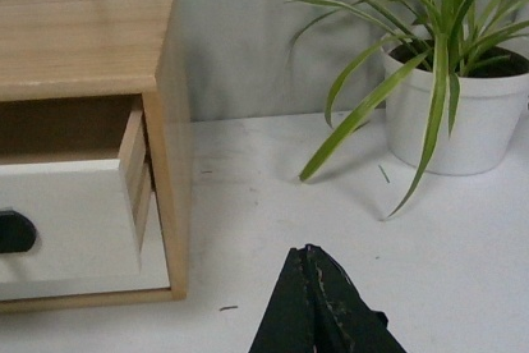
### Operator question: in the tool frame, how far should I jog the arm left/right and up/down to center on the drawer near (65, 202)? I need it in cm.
left: 10.2 cm and down: 9.2 cm

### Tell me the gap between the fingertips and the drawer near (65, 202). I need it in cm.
approx. 19.7 cm

